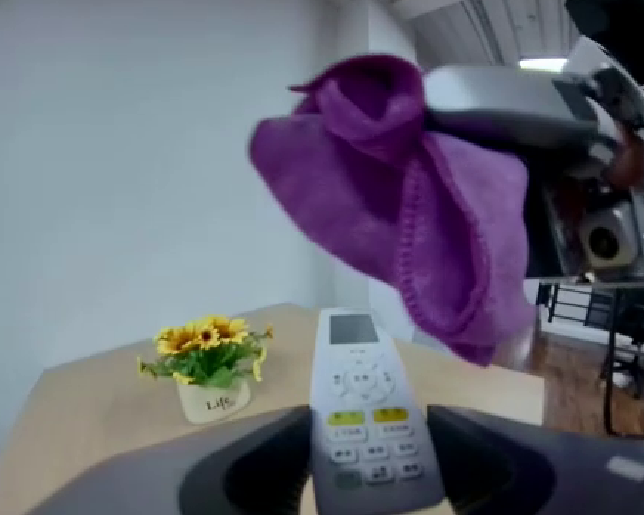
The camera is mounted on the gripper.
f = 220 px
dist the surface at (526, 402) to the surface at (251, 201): 39.5 in
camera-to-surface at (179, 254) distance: 28.2 in
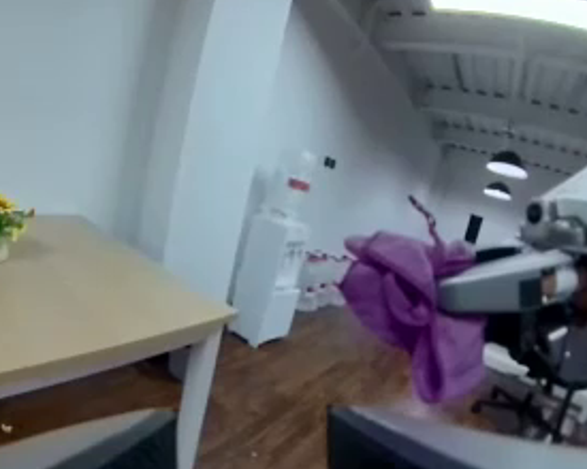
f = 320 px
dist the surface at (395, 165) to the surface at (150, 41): 127.1 in
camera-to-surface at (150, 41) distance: 46.9 in
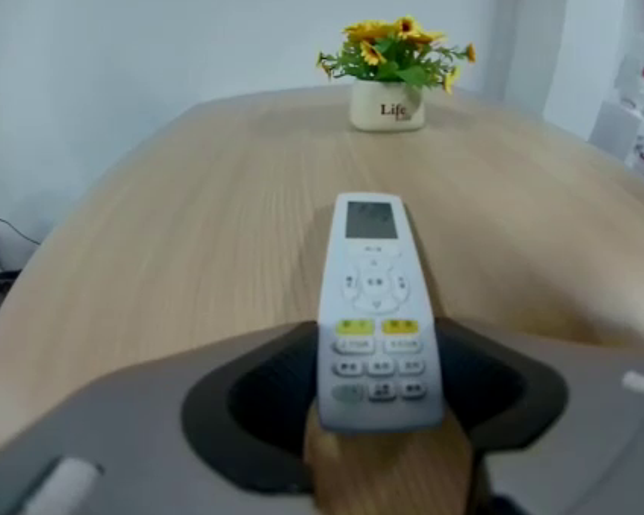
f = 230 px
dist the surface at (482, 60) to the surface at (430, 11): 11.3 in
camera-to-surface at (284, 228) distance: 6.6 in
